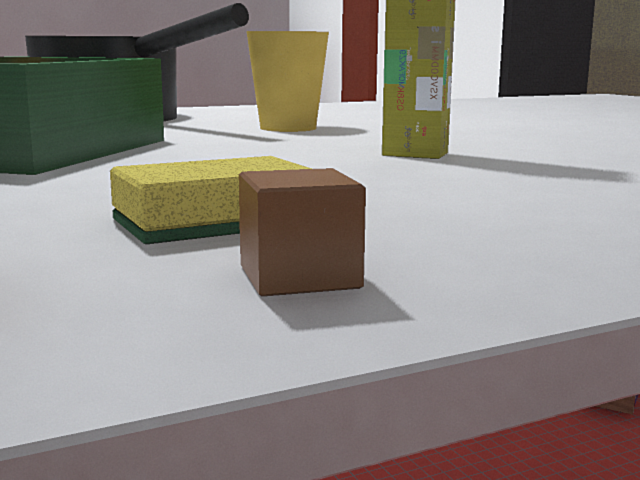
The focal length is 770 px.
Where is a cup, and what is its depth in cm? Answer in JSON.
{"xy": [288, 77], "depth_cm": 77.4}
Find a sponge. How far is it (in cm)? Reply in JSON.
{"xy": [184, 197], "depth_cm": 35.6}
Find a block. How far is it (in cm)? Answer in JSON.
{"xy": [302, 230], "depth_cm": 28.0}
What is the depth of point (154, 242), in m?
0.35
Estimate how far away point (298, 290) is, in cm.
28.5
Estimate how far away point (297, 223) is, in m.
0.28
